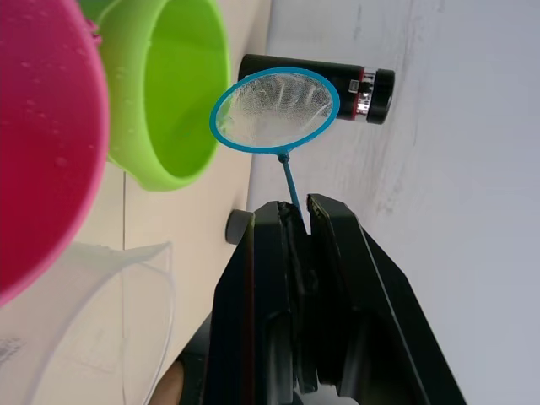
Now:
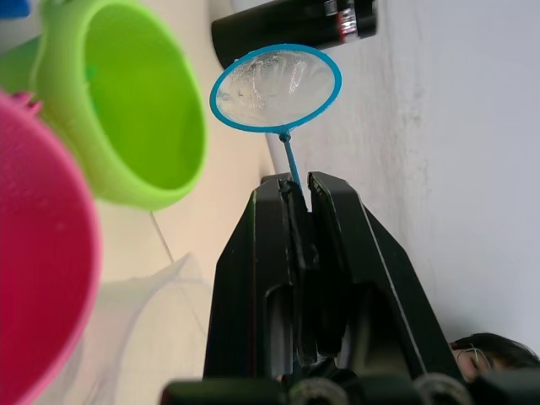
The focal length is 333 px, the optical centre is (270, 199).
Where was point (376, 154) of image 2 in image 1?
hidden
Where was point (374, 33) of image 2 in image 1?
[380, 122]
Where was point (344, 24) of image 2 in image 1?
[359, 105]
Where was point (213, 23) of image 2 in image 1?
[245, 55]
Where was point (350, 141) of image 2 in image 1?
hidden
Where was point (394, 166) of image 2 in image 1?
hidden
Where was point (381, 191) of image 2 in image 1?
hidden
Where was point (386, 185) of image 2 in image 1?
hidden
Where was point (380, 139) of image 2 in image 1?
hidden
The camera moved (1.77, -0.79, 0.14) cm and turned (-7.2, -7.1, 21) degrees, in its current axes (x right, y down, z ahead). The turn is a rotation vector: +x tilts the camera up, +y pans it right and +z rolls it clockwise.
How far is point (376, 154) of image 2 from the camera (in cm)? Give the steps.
In image 1: hidden, so can't triangulate
Estimated depth ~ 69.6 cm
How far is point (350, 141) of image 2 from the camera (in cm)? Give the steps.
In image 1: hidden, so can't triangulate
Estimated depth ~ 69.5 cm
